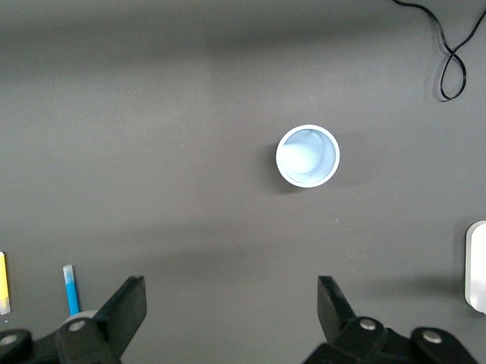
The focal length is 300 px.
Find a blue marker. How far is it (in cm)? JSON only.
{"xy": [68, 268], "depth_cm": 58.8}
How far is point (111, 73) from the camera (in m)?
0.522
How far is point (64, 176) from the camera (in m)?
0.559
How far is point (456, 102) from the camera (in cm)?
48.9
